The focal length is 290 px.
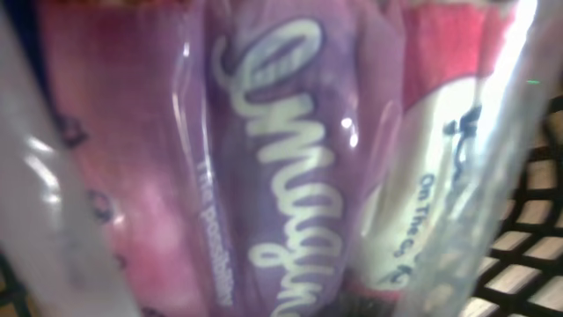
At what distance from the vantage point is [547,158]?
0.205 metres
